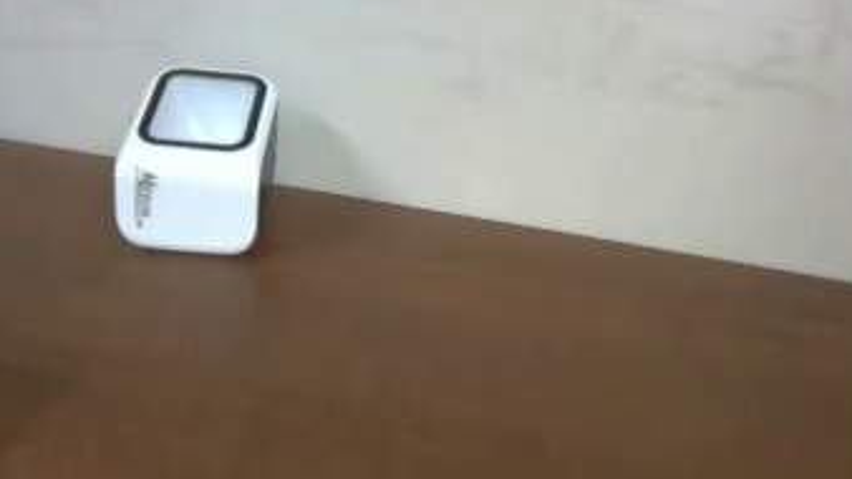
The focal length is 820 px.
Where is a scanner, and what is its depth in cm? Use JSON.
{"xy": [195, 160], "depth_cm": 51.2}
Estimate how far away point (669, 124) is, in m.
0.581
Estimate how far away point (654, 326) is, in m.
0.521
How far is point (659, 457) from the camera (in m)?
0.404
